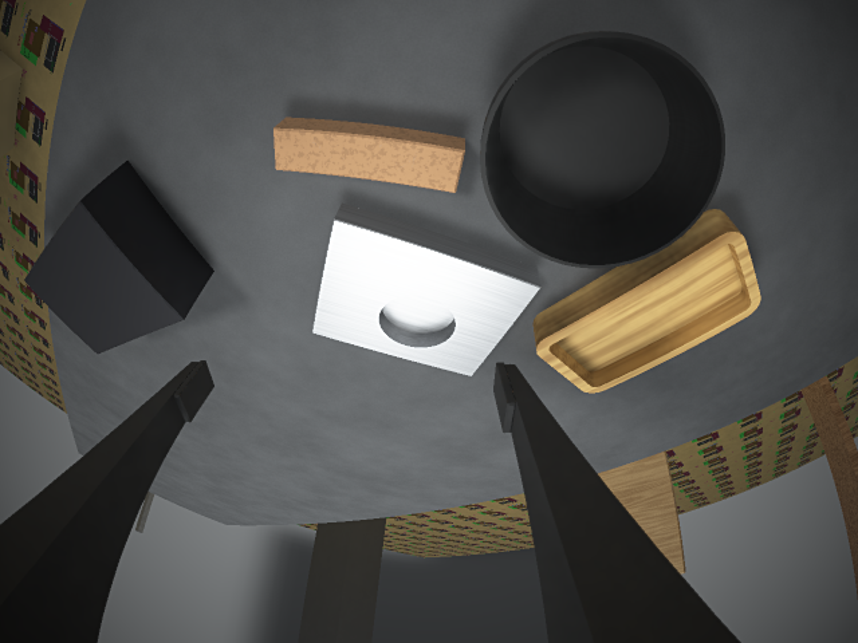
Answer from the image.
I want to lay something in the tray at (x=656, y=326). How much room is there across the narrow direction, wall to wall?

approx. 56 millimetres

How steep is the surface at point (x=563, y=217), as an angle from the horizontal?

approx. 70°

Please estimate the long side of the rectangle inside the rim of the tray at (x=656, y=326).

approx. 108 millimetres

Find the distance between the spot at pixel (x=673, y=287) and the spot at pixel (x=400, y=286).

approx. 138 millimetres

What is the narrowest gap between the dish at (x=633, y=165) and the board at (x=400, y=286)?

approx. 29 millimetres

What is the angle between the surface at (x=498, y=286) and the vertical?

approx. 90°

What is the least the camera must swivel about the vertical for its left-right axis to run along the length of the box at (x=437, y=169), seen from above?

approx. 9°

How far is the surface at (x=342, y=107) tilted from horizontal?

approx. 0°

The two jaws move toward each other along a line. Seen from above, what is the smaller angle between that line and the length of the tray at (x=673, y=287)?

approx. 47°

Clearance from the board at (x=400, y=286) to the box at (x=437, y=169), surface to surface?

approx. 20 millimetres

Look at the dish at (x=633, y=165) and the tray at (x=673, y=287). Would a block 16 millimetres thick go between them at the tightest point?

yes

